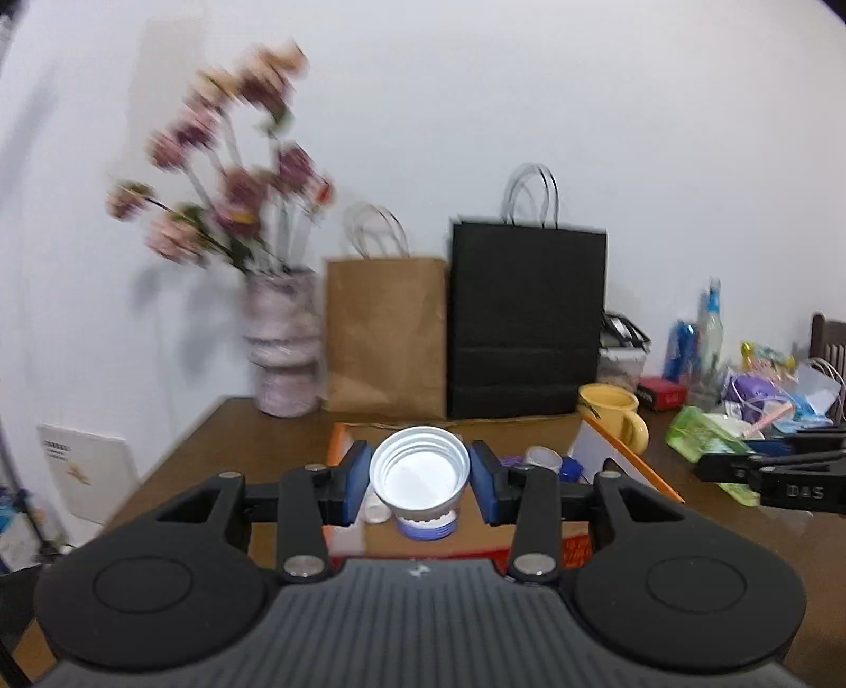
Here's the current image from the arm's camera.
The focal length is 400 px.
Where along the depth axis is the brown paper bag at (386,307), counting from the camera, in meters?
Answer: 0.655 meters
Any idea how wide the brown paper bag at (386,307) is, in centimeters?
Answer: 20.9 centimeters
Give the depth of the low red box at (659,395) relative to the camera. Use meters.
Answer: 0.671 meters
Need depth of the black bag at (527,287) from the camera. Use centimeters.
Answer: 60.5 centimeters
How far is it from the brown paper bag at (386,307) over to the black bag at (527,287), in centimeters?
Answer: 23.3 centimeters
